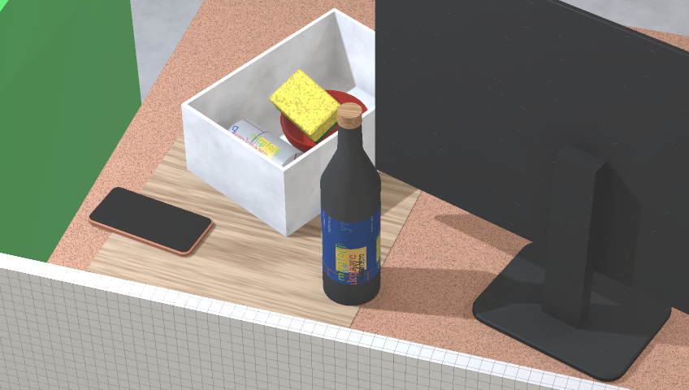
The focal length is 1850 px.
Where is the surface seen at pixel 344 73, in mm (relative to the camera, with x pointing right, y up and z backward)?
(-1, 180, -2739)

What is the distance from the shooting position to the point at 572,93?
216.3cm

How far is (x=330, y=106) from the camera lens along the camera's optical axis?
100.84 inches

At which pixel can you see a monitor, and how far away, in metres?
[548,162], 2.255 metres

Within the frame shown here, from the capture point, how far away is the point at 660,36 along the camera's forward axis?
282.0 centimetres

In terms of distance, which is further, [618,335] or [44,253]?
[44,253]

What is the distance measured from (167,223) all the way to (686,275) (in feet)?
2.354

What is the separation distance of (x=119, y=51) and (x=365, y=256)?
933 millimetres

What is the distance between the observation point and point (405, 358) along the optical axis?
5.981 feet

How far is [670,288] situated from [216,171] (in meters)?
0.663

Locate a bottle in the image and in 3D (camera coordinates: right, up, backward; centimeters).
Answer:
(350, 216), at (0.8, -2.7, -229.8)

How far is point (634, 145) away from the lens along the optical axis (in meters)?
2.152

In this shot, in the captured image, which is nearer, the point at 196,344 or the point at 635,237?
the point at 196,344

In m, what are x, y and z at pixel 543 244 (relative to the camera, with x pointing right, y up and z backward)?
(0.254, -0.064, -2.347)

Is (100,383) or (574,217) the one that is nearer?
(100,383)

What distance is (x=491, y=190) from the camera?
2347 mm

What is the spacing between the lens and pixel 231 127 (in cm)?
257.4

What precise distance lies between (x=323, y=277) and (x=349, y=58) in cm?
43.1

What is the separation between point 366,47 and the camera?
104.95 inches
